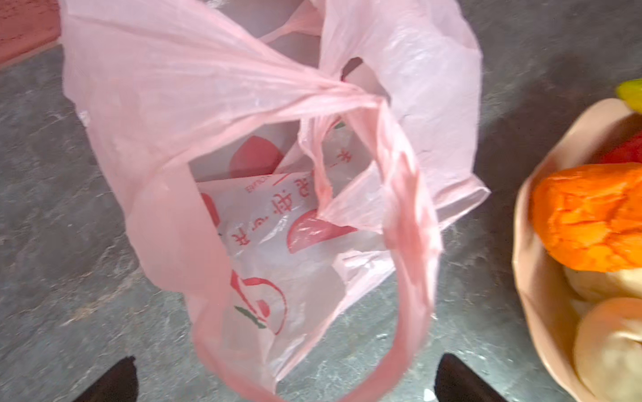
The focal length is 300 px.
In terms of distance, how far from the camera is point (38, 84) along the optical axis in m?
0.32

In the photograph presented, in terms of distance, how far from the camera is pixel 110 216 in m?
0.29

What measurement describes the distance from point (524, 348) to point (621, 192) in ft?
0.46

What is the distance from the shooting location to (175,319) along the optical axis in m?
0.27

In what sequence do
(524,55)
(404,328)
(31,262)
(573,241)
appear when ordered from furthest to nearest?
1. (524,55)
2. (31,262)
3. (573,241)
4. (404,328)

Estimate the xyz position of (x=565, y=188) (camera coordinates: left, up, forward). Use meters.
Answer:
(-0.154, 0.007, 0.212)

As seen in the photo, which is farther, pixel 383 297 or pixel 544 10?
pixel 544 10

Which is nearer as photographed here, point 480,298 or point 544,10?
point 480,298

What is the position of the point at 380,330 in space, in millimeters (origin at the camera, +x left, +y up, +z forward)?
(-50, -106, 273)

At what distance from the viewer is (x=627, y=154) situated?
0.807 feet

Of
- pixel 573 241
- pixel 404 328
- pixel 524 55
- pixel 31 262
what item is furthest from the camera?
pixel 524 55

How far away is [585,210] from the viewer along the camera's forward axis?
0.668ft

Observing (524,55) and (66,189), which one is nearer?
(66,189)

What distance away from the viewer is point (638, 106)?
247 millimetres

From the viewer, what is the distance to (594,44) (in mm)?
338

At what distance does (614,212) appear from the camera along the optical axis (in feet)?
0.65

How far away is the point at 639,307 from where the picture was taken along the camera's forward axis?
209 millimetres

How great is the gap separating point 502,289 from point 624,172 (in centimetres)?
12.3

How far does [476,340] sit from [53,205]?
42.8 cm

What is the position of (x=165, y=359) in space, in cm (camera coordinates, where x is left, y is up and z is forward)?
(14.3, -13.5, 26.2)

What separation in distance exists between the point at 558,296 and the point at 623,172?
11.3cm

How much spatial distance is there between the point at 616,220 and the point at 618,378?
8.8 centimetres

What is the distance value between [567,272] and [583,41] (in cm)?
22.6
